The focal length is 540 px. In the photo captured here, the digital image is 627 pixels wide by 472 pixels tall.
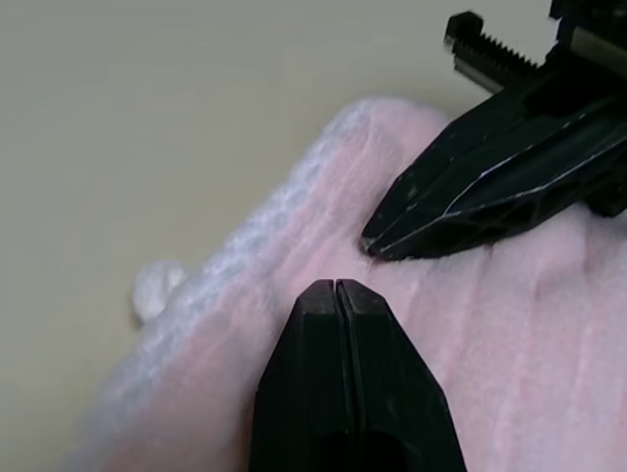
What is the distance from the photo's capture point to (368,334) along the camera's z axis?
0.313 ft

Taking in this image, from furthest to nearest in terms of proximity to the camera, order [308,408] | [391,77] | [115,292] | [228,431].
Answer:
[391,77], [115,292], [228,431], [308,408]

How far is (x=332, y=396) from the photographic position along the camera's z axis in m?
0.082

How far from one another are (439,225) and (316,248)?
34 mm

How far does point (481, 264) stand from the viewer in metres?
0.151

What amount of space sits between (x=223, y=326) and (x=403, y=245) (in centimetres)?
5.5

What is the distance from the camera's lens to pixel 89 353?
0.159 m

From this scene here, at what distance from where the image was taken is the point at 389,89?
0.264m

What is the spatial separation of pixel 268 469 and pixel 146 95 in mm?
208

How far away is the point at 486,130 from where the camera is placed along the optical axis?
0.155 meters

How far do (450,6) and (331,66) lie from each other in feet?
0.341

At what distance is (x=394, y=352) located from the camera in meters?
0.092

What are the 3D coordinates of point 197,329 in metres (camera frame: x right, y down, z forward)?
(-0.026, 0.021, 0.119)

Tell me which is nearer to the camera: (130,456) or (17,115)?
(130,456)

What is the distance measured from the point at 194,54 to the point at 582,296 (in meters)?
0.212

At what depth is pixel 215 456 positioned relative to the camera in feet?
0.352

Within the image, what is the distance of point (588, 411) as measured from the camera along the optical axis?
0.408 feet

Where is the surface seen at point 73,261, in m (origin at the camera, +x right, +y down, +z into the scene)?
(-0.082, 0.009, 0.181)

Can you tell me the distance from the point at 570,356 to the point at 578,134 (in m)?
0.058

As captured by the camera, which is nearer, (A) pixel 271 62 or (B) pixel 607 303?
(B) pixel 607 303

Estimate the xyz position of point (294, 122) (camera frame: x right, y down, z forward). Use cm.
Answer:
(-0.9, -5.0, 24.0)

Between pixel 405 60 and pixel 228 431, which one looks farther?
pixel 405 60

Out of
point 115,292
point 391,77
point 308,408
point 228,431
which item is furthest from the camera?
point 391,77
